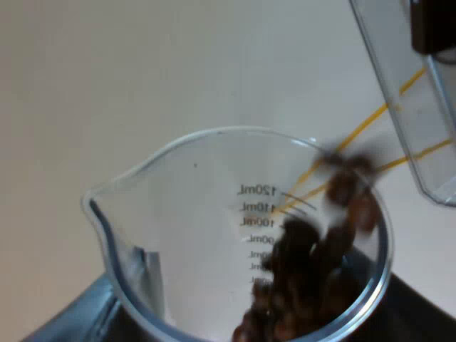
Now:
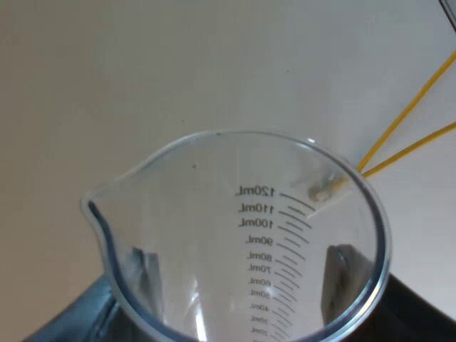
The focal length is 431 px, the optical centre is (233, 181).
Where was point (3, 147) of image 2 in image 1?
out of view
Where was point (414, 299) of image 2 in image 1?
on the gripper
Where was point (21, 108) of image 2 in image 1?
out of view
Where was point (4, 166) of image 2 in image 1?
out of view
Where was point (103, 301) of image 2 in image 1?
on the gripper
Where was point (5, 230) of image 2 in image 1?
out of view
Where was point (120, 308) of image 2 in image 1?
on the gripper
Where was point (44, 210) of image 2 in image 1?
out of view
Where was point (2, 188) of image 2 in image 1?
out of view
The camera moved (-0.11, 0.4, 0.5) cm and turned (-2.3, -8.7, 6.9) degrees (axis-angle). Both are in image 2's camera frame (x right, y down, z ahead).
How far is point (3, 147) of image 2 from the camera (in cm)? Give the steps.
Match in image 1: out of view, so can't triangulate
Depth by eye ≈ 79.1 cm
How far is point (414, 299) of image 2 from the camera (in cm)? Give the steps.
Match in image 1: it moves with the camera, so can't triangulate
Depth by eye ≈ 8.5 cm
